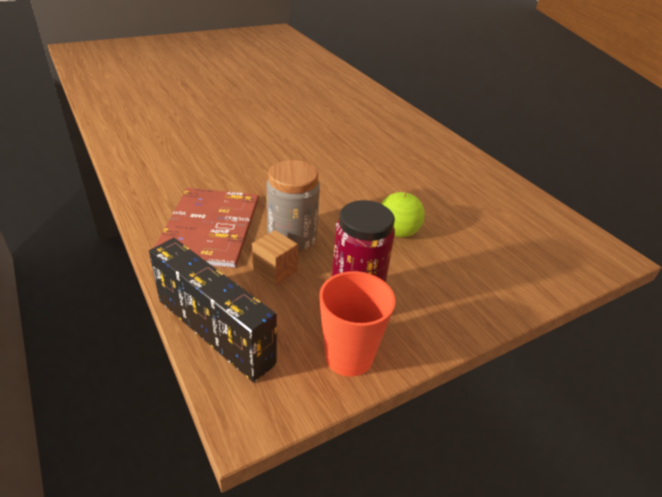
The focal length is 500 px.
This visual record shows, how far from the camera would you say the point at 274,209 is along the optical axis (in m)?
0.711

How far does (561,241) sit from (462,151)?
0.308 metres

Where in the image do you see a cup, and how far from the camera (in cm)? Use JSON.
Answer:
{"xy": [355, 306], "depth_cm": 59.9}

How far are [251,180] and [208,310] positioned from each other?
1.283ft

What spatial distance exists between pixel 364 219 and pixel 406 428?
886 mm

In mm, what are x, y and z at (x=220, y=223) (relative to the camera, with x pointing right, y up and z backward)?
(-172, 39, -781)

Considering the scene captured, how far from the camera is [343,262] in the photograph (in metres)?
0.599

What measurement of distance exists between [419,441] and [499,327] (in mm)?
718

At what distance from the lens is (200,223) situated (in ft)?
2.551

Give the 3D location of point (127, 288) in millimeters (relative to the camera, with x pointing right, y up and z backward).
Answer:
(-656, -130, -1616)

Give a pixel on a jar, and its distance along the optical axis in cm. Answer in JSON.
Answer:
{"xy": [294, 201], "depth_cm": 69.2}

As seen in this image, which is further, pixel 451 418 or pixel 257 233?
pixel 451 418

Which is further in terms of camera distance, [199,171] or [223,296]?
[199,171]

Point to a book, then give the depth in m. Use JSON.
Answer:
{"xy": [212, 224], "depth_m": 0.778}

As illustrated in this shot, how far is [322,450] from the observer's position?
1.233 m

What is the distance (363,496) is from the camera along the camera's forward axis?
3.780 ft

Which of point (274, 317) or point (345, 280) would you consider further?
point (345, 280)

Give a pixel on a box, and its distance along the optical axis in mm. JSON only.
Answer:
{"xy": [216, 308], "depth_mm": 546}

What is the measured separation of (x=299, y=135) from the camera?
1051mm

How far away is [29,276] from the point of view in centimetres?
163.0

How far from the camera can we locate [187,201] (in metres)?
0.820
